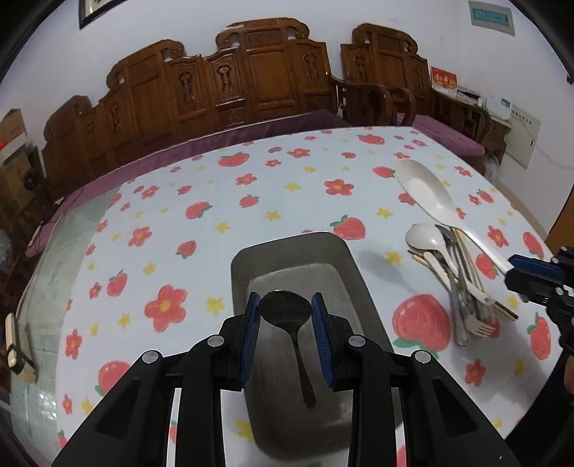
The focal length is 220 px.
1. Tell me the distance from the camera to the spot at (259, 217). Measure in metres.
0.349 m
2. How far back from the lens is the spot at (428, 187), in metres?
0.138 m
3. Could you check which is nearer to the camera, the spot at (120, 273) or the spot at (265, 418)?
the spot at (265, 418)
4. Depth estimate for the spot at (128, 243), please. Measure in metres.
0.344 m
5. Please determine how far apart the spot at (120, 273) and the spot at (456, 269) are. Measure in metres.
0.516 m
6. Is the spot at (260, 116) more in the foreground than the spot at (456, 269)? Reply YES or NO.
NO
